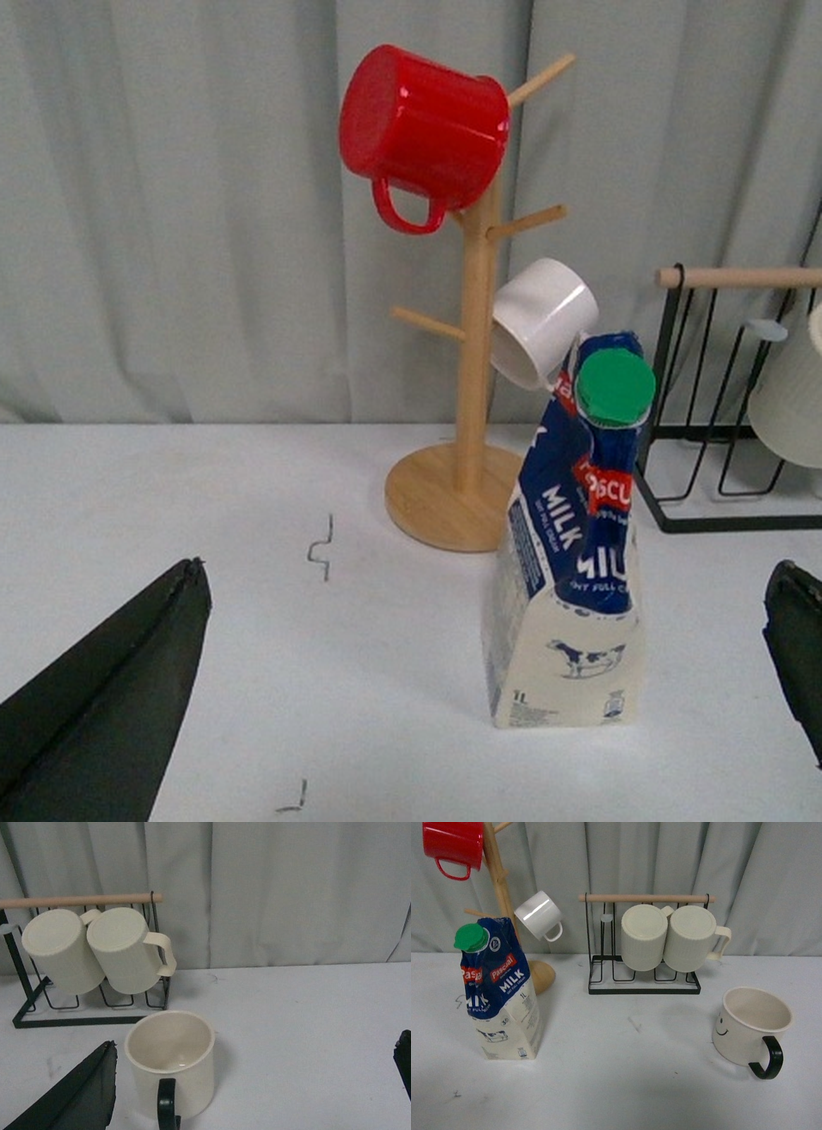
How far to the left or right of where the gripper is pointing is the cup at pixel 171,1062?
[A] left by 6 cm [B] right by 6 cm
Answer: [A] left by 6 cm
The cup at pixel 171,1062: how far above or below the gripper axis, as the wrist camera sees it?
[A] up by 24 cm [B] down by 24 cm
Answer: [B] down by 24 cm
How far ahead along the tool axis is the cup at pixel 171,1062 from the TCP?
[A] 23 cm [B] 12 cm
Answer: [A] 23 cm
